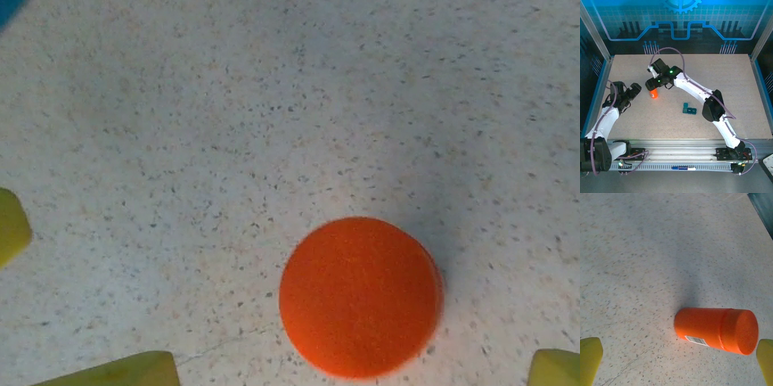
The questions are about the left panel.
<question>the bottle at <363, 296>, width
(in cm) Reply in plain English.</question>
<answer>For the bottle at <363, 296>, the width is 5.0 cm.</answer>
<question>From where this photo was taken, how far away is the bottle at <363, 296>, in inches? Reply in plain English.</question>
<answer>The bottle at <363, 296> sits 5.4 in from the camera.</answer>
